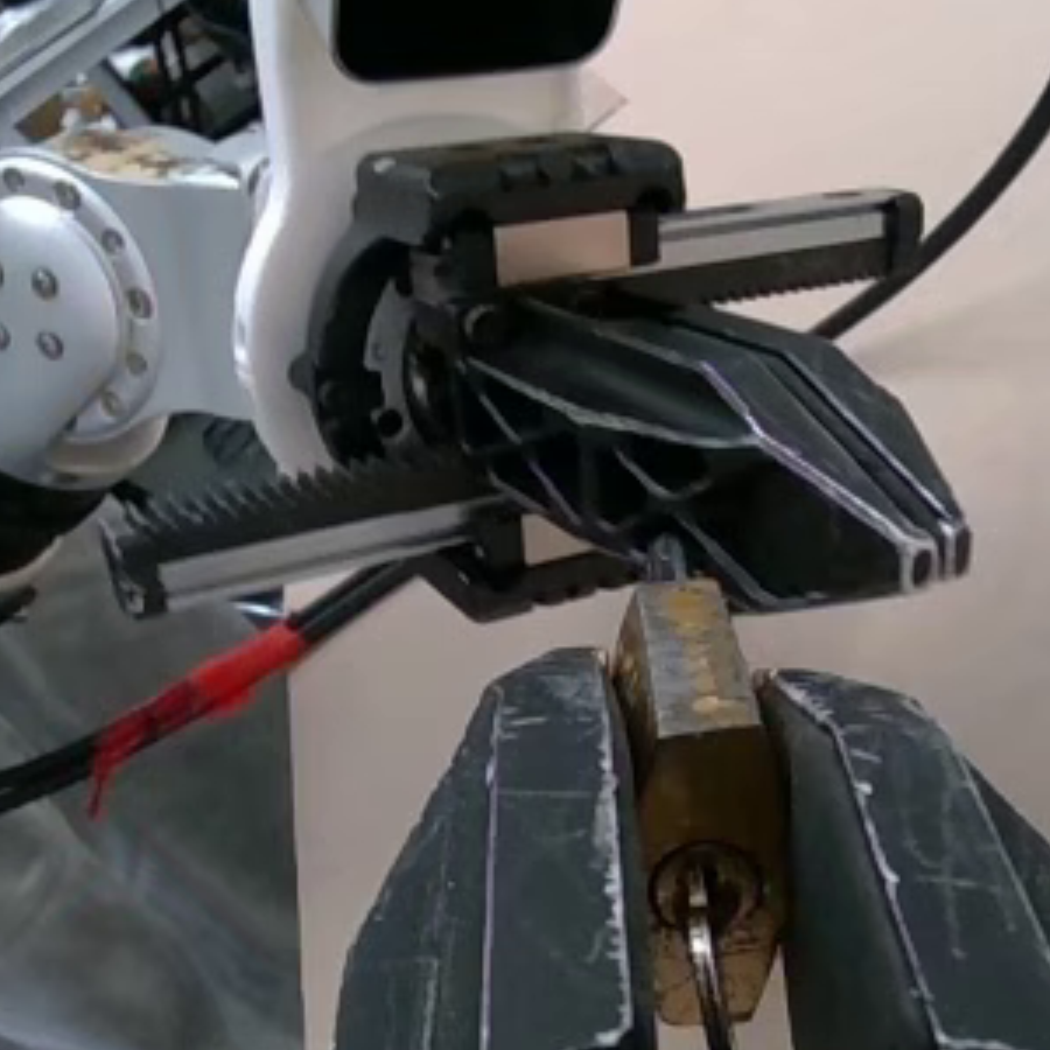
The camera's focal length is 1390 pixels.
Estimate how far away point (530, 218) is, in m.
0.166
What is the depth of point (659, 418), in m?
0.139
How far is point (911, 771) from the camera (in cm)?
7.8
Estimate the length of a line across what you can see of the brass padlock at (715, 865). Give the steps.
True size ≈ 3.2 cm
Opposite edges: (679, 582), (735, 1020)
Apparent size = √((735 - 679)² + (1020 - 582)²) = 442 px
